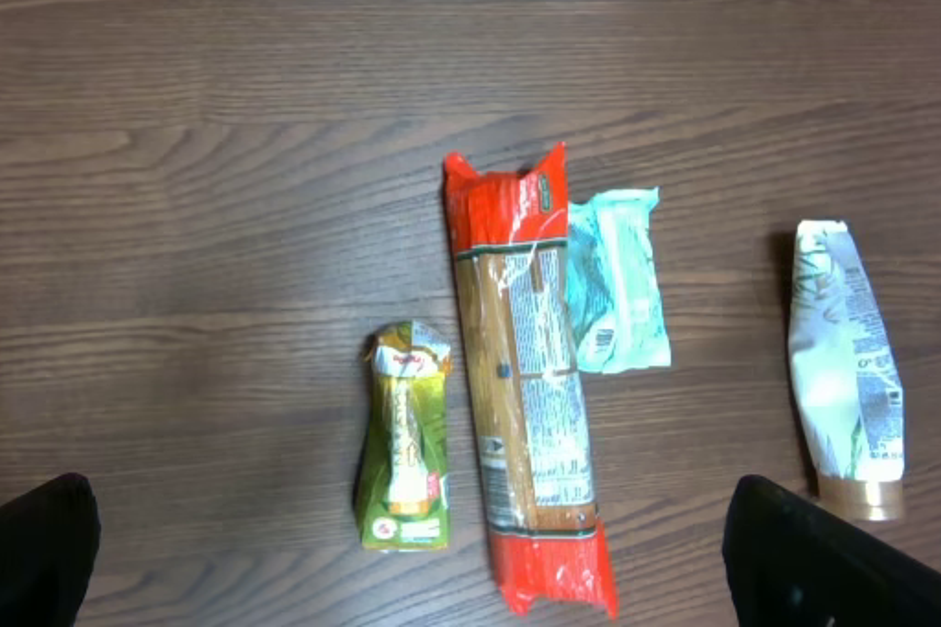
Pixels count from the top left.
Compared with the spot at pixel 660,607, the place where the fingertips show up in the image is higher.
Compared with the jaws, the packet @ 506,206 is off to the right.
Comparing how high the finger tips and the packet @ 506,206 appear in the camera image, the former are lower.
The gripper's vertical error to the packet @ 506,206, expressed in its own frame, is 4 cm down.
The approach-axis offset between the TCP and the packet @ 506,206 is 29 cm.
